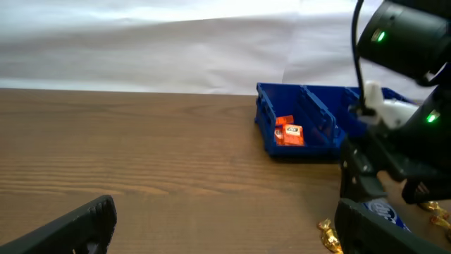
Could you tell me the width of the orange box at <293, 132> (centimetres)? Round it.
3 cm
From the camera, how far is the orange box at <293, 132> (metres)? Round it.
Roughly 0.41 m from the viewpoint.
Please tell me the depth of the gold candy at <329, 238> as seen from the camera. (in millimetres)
I'd say 269 mm.
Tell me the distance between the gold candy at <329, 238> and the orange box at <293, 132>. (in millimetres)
Roughly 187 mm in a straight line.
